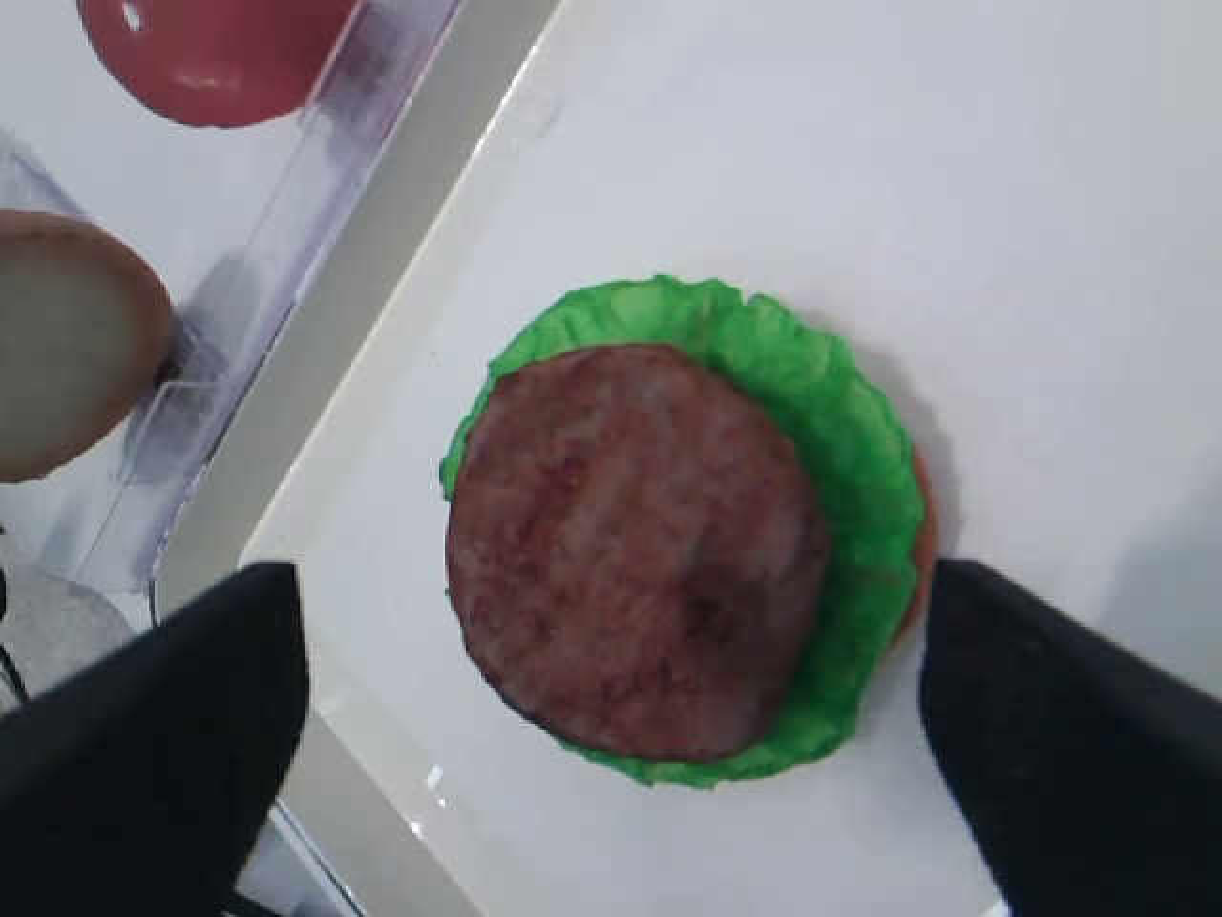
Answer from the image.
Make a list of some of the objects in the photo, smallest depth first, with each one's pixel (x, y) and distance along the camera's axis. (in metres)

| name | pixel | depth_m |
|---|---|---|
| brown meat patty | [638, 554] | 0.190 |
| green lettuce leaf | [848, 438] | 0.195 |
| red tomato | [224, 63] | 0.249 |
| clear plastic container | [239, 224] | 0.319 |

